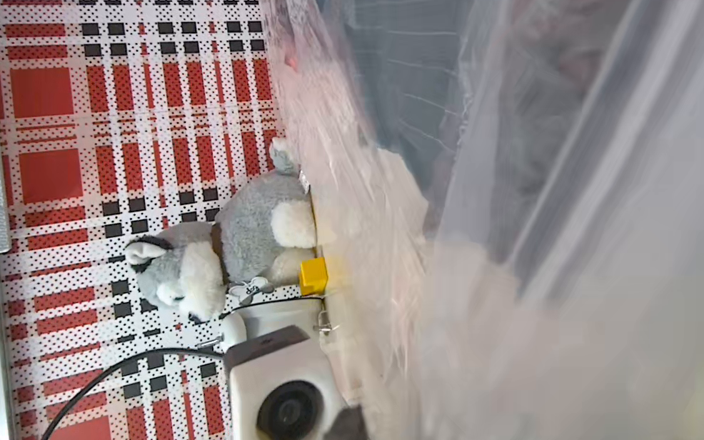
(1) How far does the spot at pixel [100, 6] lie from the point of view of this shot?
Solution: It's about 76.4 centimeters away.
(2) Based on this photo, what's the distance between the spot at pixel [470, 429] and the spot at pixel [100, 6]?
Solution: 79.9 centimeters
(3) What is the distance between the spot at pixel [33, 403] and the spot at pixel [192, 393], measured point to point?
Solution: Roughly 19.7 centimeters.
